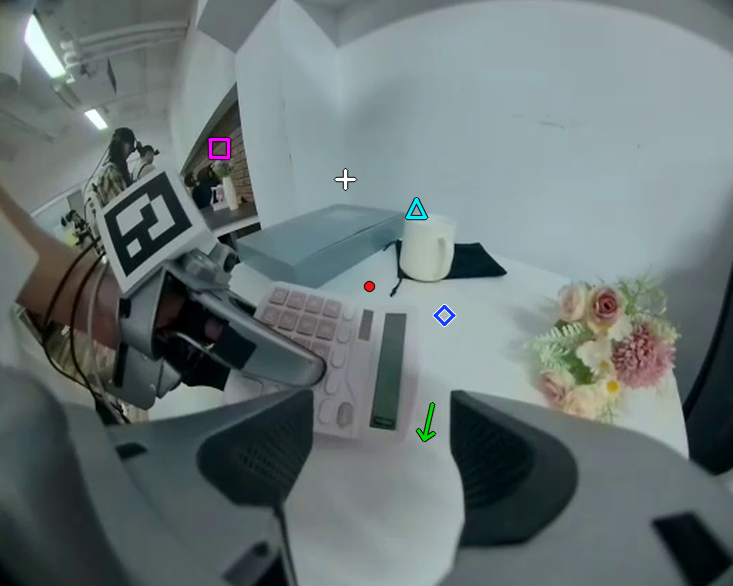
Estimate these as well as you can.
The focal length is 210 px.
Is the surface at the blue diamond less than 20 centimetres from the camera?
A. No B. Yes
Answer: A.
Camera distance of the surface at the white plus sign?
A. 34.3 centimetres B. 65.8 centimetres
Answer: B.
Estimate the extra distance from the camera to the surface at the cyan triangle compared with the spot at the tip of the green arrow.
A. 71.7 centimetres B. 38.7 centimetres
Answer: B.
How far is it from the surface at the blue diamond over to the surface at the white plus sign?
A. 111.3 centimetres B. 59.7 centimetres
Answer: B.
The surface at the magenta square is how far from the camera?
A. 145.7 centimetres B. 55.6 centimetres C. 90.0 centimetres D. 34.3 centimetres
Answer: A.
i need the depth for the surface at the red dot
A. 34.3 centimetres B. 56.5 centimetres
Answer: A.
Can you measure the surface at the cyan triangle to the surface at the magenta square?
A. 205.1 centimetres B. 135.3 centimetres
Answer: A.
